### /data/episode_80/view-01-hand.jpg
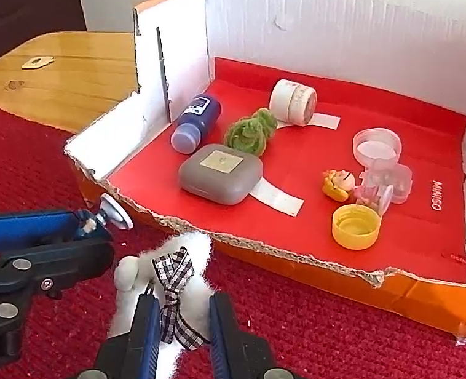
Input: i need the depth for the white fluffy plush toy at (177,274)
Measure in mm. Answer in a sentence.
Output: The white fluffy plush toy at (177,274) is at a depth of 124 millimeters.
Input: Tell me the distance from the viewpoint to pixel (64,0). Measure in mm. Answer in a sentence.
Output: Pixel (64,0) sits 1432 millimeters from the camera.
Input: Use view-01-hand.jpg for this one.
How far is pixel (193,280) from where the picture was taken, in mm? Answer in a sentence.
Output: The distance between the lens and pixel (193,280) is 123 millimeters.
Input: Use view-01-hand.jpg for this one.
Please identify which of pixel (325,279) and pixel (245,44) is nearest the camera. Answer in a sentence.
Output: Of pixel (325,279) and pixel (245,44), the lower depth value goes to pixel (325,279).
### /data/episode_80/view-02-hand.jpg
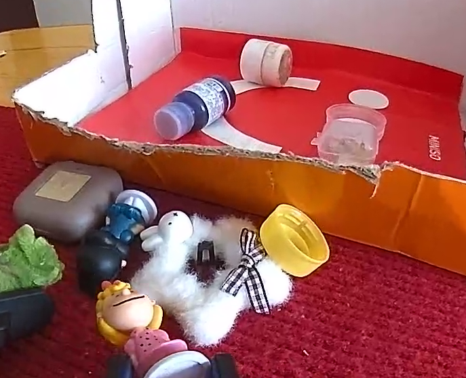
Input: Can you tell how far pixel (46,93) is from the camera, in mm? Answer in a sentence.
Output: Pixel (46,93) has a depth from the camera of 245 millimeters.
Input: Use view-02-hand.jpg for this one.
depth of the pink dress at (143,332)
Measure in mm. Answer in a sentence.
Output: The z-distance from the camera to the pink dress at (143,332) is 118 millimeters.
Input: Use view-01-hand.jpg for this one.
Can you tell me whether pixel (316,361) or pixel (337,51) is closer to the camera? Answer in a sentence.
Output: Of pixel (337,51) and pixel (316,361), the one nearer the lens is pixel (316,361).
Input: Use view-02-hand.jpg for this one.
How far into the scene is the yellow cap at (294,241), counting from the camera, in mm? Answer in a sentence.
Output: Measured from the camera, the yellow cap at (294,241) is 172 millimeters away.
